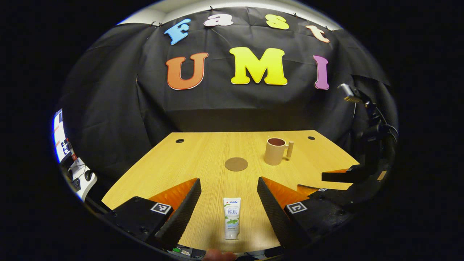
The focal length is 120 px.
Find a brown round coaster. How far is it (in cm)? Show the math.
Pixel: (236, 164)
Opposite edges: (224, 164), (247, 164)
Size in the image = 247 - 224 = 23 px
Physical size ~ 8.7 cm
Distance = focal length * physical size / size in the image = 120 * 8.7 / 23 = 45.4 cm
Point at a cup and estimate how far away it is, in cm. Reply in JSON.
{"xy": [276, 146], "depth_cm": 37.3}
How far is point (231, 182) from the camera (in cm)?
33.7
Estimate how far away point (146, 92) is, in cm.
61.3
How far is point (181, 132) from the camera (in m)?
0.76
